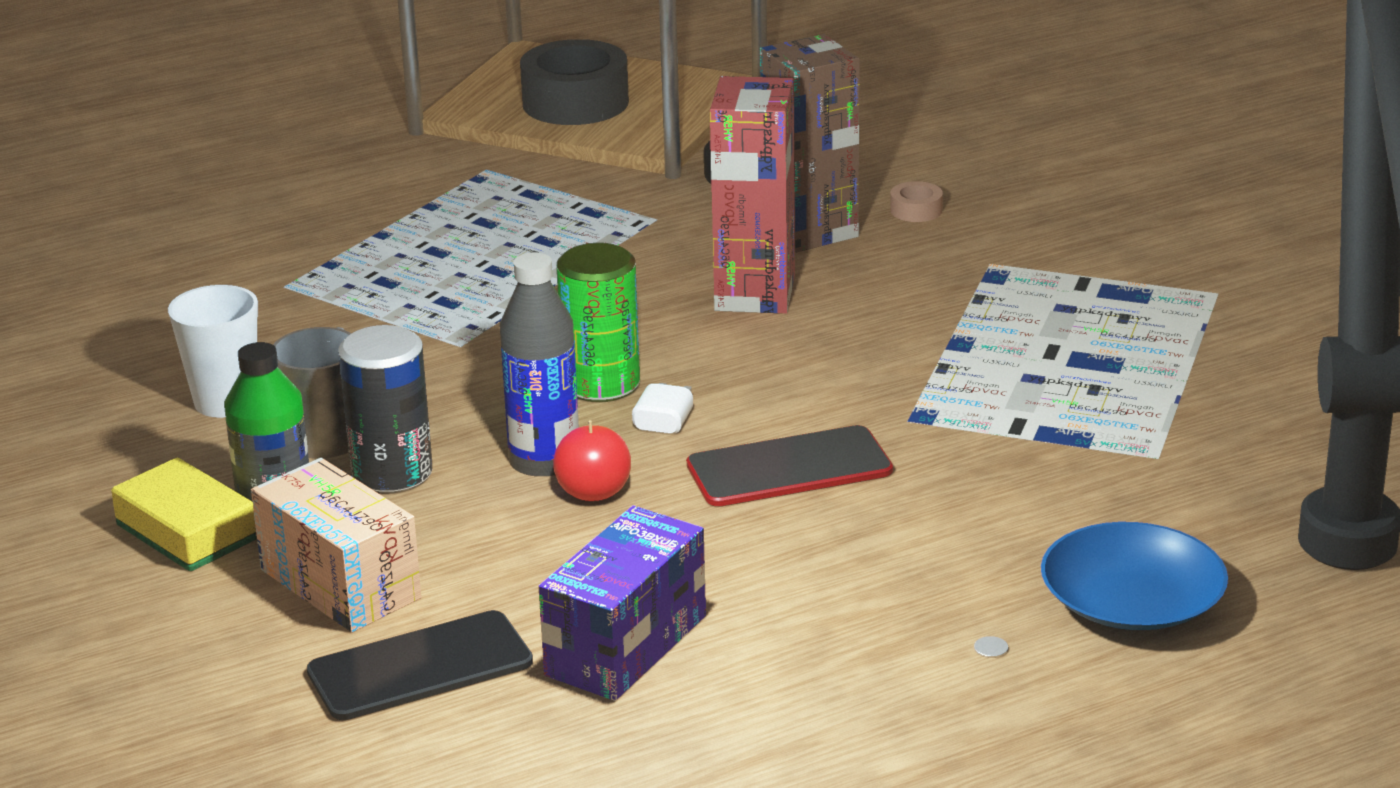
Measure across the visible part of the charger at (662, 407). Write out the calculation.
Physical size ≈ 4.5 cm
Edges: (636, 404), (689, 411)
Size in pixels = √((689 − 636)² + (411 − 404)²) = 53 px
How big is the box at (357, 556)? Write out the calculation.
Physical size ≈ 14.8 cm
Edges: (256, 487), (417, 598)
Size in pixels = √((417 − 256)² + (598 − 487)²) = 196 px
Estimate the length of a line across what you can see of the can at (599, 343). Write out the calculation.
Physical size ≈ 13.4 cm
Edges: (594, 243), (602, 401)
Size in pixels = √((602 − 594)² + (401 − 243)²) = 158 px
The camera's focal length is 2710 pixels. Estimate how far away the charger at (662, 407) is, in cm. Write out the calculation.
Depth = focal length × physical size / size in pixels = 2710 × 4.5 / 53 = 230.1 cm
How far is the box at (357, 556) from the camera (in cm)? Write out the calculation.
Depth = focal length × physical size / size in pixels = 2710 × 14.8 / 196 = 204.6 cm
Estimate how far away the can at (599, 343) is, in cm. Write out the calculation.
Depth = focal length × physical size / size in pixels = 2710 × 13.4 / 158 = 229.8 cm
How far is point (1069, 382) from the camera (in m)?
2.301
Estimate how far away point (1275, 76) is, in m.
2.849
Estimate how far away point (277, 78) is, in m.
2.906
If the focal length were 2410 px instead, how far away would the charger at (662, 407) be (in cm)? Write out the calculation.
Depth = focal length × physical size / size in pixels = 2410 × 4.5 / 53 = 204.6 cm
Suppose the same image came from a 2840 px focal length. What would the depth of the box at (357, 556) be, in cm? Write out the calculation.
Depth = focal length × physical size / size in pixels = 2840 × 14.8 / 196 = 214.4 cm
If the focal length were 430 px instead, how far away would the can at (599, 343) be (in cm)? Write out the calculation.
Depth = focal length × physical size / size in pixels = 430 × 13.4 / 158 = 36.5 cm
